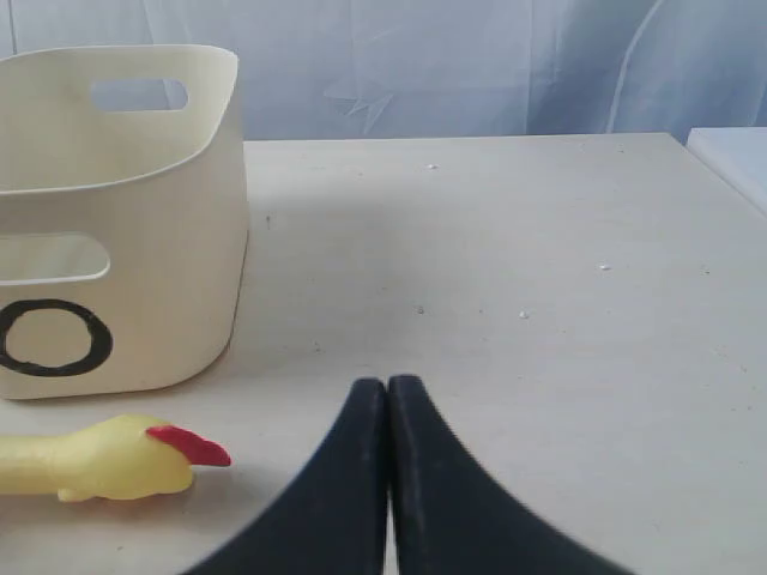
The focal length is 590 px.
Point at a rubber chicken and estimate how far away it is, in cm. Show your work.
Location: (126, 455)
Edge pixels: (113, 419), (116, 499)
Apparent span = √((116 - 113)² + (499 - 419)²) = 80 px
True span ≈ 3.8 cm
Depth = focal length × true span / apparent span = 590 × 3.8 / 80 = 28.0 cm
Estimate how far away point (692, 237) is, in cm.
52.0
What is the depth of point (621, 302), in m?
0.442
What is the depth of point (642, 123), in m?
0.793
